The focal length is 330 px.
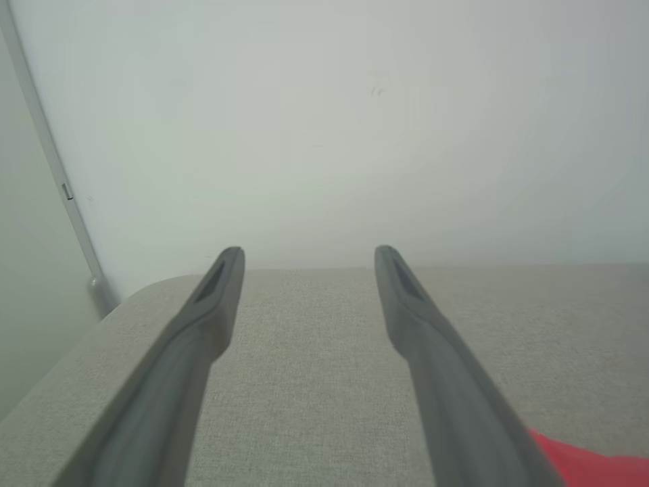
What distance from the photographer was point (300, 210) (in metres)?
0.679

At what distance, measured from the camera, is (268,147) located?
62.8 cm

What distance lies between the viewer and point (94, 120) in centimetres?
63.2

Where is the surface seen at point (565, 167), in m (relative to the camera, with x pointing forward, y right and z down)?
(0.599, 0.446, -0.141)

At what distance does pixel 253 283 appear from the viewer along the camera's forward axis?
486 millimetres

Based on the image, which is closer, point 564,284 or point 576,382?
point 576,382

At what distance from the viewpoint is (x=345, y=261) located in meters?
0.719

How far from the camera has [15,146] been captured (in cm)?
57.4

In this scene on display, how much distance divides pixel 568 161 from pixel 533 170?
62 millimetres

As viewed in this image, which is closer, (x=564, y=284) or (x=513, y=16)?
(x=564, y=284)

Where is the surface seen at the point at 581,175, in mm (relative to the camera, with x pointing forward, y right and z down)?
(603, 480, -127)

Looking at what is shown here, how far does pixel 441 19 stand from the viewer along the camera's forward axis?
518mm

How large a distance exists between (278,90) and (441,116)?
0.293m

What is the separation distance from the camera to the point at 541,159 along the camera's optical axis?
0.596 meters

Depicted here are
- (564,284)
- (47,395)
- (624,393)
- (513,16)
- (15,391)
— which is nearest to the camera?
(624,393)

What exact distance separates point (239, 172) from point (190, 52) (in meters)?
0.224

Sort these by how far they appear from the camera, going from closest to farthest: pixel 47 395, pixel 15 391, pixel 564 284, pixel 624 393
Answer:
pixel 624 393 < pixel 47 395 < pixel 564 284 < pixel 15 391

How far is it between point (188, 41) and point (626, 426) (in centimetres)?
74.5

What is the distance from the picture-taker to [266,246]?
0.723 meters

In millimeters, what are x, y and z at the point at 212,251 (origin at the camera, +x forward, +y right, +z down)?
(743, -249, 17)

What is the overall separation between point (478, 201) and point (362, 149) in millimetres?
246

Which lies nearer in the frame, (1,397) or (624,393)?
(624,393)

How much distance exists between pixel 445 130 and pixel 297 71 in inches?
11.17
